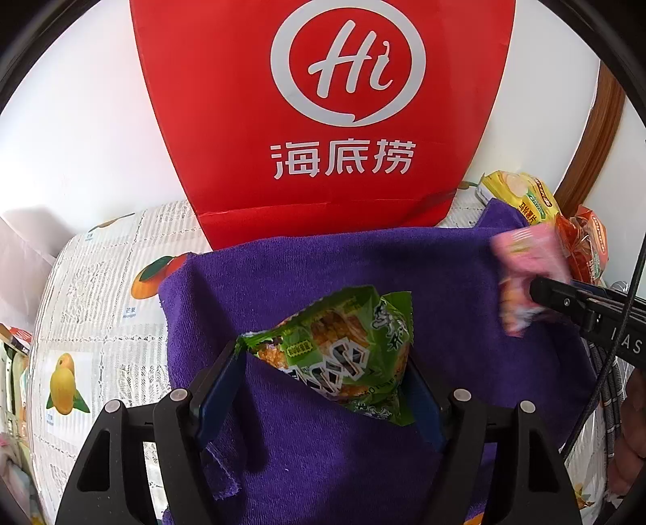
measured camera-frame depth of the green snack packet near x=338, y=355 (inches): 3.2
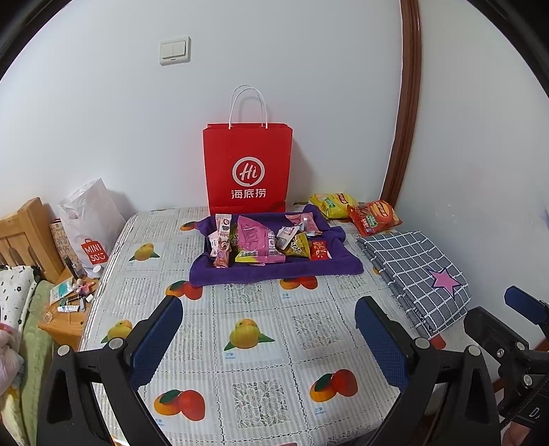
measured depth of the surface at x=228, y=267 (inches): 16.7
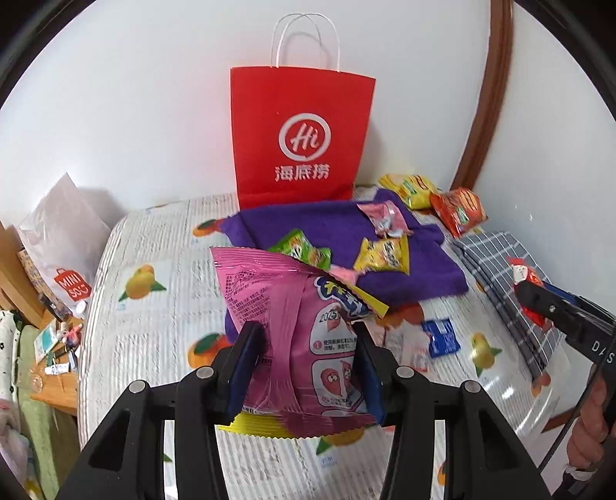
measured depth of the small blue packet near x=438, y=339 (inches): 10.9
